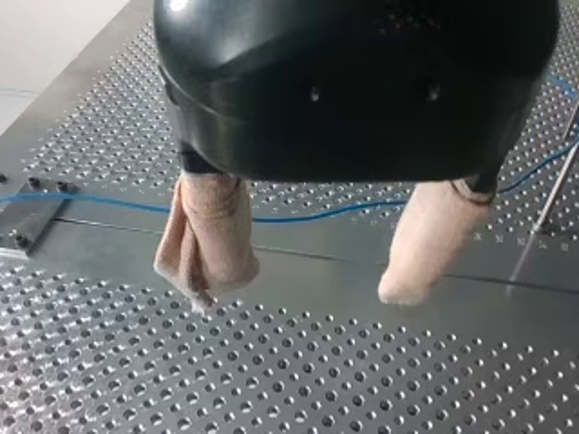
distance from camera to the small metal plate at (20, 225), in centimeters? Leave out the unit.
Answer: 52.3
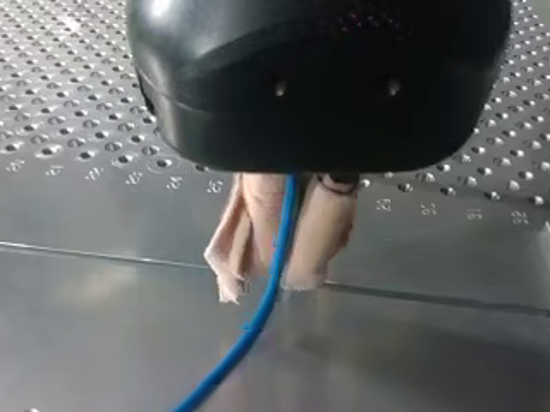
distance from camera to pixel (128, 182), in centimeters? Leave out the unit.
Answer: 24.8
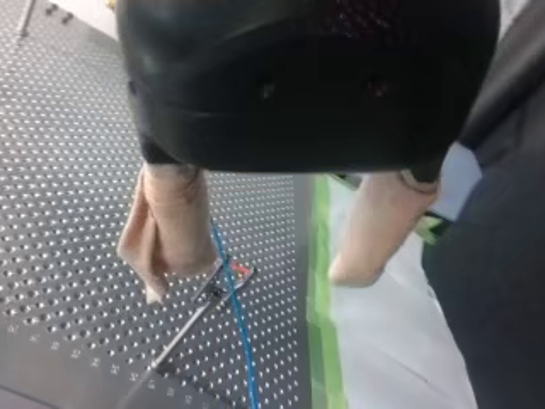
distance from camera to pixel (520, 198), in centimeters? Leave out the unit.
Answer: 96.3
